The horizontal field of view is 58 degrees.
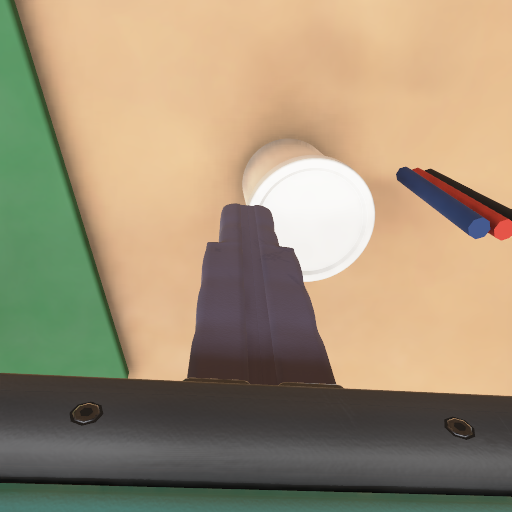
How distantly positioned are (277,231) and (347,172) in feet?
0.164

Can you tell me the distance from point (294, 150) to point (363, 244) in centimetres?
7.2

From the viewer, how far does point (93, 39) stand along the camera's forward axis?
28.4 cm

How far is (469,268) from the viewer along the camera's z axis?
0.385 meters

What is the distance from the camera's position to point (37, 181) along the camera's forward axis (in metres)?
0.304

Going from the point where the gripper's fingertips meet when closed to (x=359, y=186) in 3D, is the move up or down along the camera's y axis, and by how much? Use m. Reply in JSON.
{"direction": "up", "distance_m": 0.026}

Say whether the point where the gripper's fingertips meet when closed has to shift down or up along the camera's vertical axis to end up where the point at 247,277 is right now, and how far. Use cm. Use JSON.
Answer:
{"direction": "down", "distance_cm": 1.8}

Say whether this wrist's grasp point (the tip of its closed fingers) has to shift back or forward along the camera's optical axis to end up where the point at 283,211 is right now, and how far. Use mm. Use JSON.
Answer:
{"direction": "forward", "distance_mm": 48}

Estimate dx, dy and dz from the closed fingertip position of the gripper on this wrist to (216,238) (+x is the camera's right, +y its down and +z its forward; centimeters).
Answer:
(-2.5, -0.1, 14.0)

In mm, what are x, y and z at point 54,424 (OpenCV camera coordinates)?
(-29, 24, 67)

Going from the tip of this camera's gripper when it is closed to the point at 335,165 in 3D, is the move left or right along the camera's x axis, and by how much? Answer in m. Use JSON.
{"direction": "right", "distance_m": 0.048}

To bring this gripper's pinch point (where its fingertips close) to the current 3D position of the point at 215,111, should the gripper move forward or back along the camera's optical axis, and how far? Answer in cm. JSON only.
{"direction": "forward", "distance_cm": 10.2}

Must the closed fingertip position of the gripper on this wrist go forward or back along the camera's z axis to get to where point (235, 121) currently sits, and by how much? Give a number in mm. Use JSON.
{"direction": "forward", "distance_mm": 106}

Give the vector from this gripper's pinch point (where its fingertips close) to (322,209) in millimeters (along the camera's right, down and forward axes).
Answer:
(42, -14, 50)

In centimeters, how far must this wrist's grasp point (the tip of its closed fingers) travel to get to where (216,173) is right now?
13.0

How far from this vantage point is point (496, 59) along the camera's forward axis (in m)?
0.316

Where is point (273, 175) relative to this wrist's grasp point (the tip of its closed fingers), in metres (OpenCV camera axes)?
(0.014, -0.031, 0.037)

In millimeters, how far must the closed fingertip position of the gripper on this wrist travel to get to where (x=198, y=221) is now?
139

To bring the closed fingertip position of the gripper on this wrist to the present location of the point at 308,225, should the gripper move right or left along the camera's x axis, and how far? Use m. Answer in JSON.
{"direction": "right", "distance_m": 0.035}

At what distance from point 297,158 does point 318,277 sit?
0.072m
